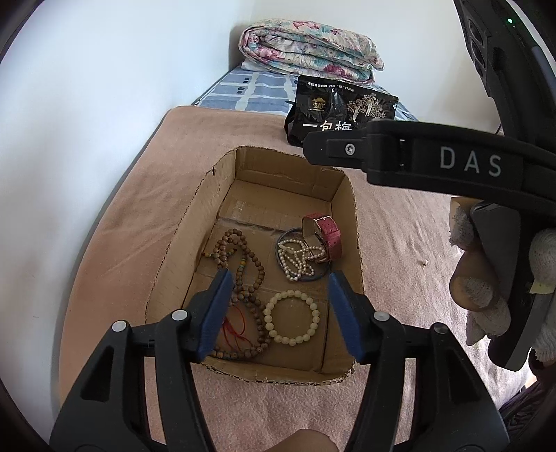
Operator: Distance between the folded floral quilt at pixel (309, 47) and the point at pixel (334, 111) please
Answer in a sentence.
Robot: The 3D distance between the folded floral quilt at pixel (309, 47) and the point at pixel (334, 111) comes to 74.3 cm.
Operator: For this image, is the camera closer to point (311, 47) or not, when compared with point (370, 341)?
Robot: no
Operator: the folded floral quilt at pixel (309, 47) or the point at pixel (334, 111) nearer to camera
Answer in a sentence.
Robot: Comparing the folded floral quilt at pixel (309, 47) with the point at pixel (334, 111), the nearer to the camera is the point at pixel (334, 111).
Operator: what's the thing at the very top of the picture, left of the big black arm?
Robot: it's a folded piece of fabric, like a quilt or blanket.
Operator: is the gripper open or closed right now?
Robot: the gripper is open, with its two fingers spread apart.
Operator: distance camera the open cardboard box at pixel (348, 223)
Answer in a sentence.
Robot: The camera depth at the open cardboard box at pixel (348, 223) is 24.7 cm.
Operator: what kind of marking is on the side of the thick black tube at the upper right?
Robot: white tally-like lines
